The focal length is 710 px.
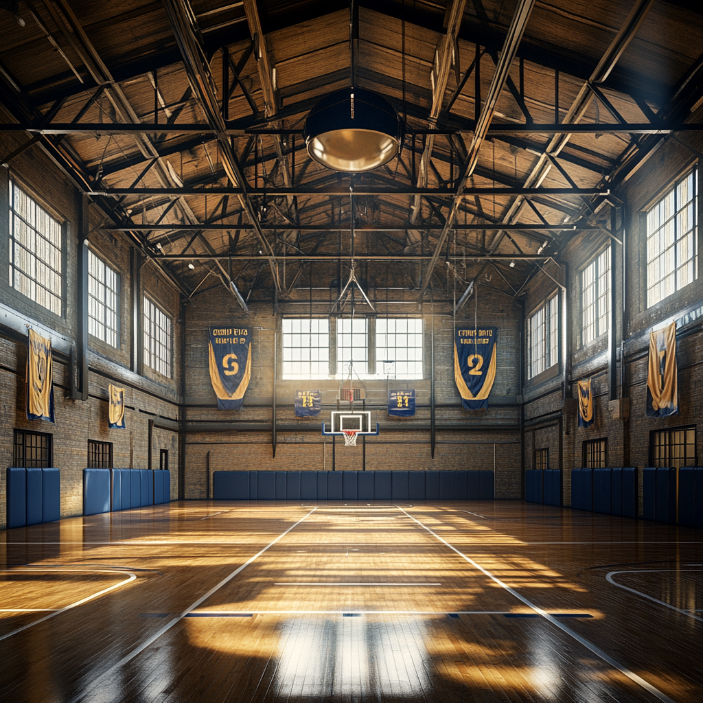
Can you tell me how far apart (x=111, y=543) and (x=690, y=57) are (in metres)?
15.9

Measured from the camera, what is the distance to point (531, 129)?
16188 millimetres

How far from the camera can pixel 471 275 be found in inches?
1362

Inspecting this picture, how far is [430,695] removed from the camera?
4.85 metres

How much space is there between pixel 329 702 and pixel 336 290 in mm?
30611

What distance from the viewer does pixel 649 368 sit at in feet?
62.1

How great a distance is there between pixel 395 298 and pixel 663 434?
17636 mm

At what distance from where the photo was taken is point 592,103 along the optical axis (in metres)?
18.1

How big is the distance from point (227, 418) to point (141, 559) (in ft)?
74.6

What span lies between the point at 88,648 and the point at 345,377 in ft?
94.5

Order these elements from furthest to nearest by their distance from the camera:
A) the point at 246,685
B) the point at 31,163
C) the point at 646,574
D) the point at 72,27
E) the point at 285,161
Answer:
the point at 285,161 → the point at 31,163 → the point at 72,27 → the point at 646,574 → the point at 246,685

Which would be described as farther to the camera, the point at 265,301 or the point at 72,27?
the point at 265,301

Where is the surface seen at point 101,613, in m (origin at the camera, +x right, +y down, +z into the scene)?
(-2.61, 2.74, 7.45)

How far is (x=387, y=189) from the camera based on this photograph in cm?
2031

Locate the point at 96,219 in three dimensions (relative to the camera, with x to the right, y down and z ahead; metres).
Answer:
(-8.51, -4.41, 23.75)

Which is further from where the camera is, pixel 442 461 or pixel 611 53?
pixel 442 461

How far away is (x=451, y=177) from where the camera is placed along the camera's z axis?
2070 cm

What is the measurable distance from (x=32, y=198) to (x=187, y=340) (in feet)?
52.8

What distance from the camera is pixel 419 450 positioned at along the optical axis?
34188 mm

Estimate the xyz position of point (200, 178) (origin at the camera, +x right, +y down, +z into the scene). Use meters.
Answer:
(-5.26, -6.00, 24.72)

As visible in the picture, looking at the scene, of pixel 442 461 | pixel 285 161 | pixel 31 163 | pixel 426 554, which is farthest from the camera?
pixel 442 461

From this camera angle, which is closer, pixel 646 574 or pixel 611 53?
pixel 646 574

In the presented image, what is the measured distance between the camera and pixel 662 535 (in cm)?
1538
